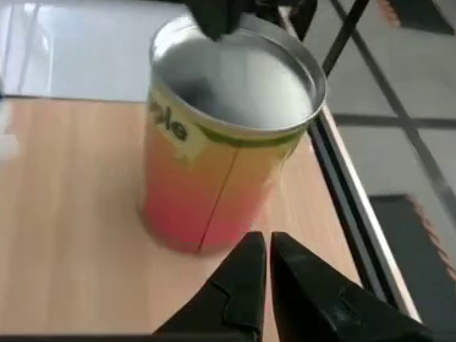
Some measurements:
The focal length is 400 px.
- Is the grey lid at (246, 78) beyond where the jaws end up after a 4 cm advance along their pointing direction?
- Yes
